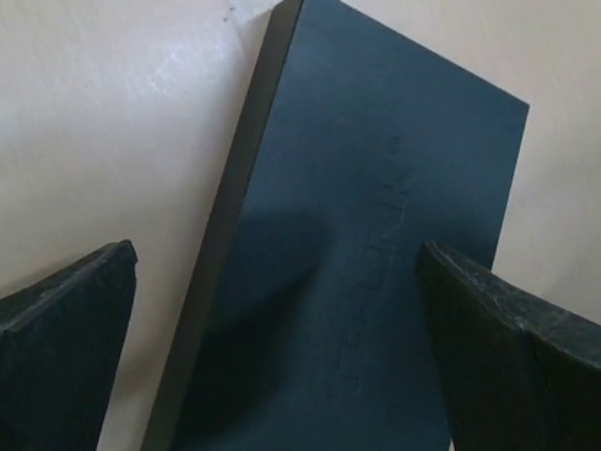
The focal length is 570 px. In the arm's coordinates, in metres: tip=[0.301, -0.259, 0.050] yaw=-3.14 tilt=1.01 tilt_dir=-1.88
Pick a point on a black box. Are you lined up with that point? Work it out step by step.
Black box: at (299, 418)
Spot straight below the gripper: (259, 250)
Error right in the picture: about 0.013 m
Error up in the picture: about -0.049 m
Picture right, in the arm's axes = (cos(yaw), sin(yaw)) = (cos(-3.14), sin(-3.14)) = (-1.000, -0.002)
Picture up, in the arm's axes = (-sin(yaw), cos(yaw)) = (0.002, -1.000)
Move = error right * picture right + error up * picture up = 0.013 * (-1.000, -0.002) + (-0.049) * (0.002, -1.000) = (-0.013, 0.049) m
New position = tip + move = (0.301, -0.259) + (-0.013, 0.049) = (0.288, -0.210) m
Distance to move = sqrt((-0.013)^2 + 0.049^2) = 0.051 m
Lined up (within 0.02 m)? 0.051 >= 0.02, so no
